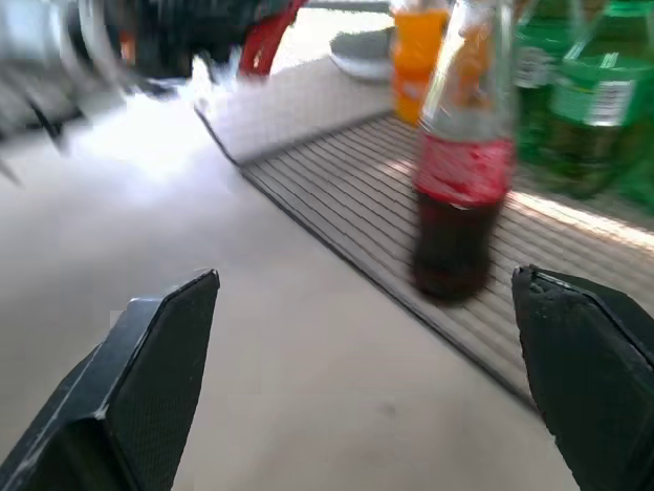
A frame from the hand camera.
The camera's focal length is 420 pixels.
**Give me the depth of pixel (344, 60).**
64.6 centimeters

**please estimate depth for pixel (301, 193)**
38.4 centimeters

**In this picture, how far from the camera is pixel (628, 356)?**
6.4 centimeters

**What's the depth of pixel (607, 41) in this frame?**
27.9 centimeters

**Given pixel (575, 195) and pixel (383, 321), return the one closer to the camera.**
Pixel (383, 321)

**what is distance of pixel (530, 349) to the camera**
9.1 centimeters

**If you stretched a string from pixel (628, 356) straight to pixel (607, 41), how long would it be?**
30.1 centimeters

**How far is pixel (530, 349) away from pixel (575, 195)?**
30.6 centimeters

